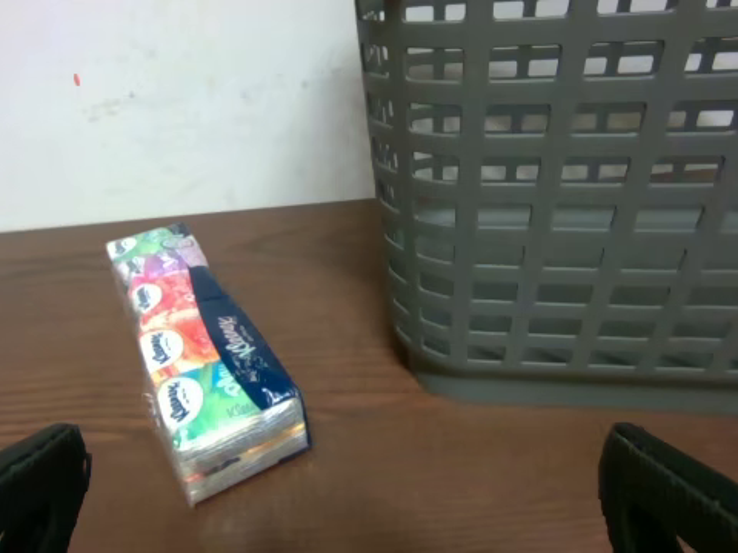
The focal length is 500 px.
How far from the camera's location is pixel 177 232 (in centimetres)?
43.0

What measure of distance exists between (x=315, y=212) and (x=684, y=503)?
55.2 centimetres

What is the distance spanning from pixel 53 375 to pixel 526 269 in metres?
0.34

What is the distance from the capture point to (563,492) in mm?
281

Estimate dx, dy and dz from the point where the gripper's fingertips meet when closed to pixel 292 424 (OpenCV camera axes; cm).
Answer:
(-3.3, 4.9, 18.2)

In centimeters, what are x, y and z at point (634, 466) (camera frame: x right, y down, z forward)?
(4.0, 2.9, 7.9)

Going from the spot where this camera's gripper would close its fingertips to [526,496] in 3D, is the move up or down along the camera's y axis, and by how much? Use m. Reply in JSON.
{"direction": "down", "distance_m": 0.086}

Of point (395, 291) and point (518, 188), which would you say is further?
point (395, 291)

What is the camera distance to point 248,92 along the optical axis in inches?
21.28

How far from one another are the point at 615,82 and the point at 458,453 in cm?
21.2

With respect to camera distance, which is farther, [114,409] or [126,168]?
[126,168]

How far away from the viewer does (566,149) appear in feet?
0.73

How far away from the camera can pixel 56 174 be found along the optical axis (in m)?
0.55

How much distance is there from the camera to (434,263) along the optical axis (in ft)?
0.89

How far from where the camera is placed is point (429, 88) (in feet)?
0.70

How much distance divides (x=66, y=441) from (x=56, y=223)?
0.61 m

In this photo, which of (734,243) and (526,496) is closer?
(734,243)

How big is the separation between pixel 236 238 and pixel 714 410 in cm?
44.2

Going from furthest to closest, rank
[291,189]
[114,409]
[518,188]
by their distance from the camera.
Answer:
1. [291,189]
2. [114,409]
3. [518,188]

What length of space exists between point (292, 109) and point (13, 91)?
299 mm

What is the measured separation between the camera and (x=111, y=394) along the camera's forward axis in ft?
1.12

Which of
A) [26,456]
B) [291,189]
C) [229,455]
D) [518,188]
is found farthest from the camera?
[291,189]

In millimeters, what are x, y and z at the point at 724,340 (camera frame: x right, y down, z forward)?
(191, 34, 286)

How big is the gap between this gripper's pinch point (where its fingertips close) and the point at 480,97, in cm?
16.7

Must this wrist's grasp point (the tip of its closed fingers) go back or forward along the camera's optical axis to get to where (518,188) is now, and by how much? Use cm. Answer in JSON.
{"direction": "forward", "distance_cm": 14.0}

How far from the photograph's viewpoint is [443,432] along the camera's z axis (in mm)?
317

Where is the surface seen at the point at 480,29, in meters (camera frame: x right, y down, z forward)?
(0.042, -0.095, 0.195)
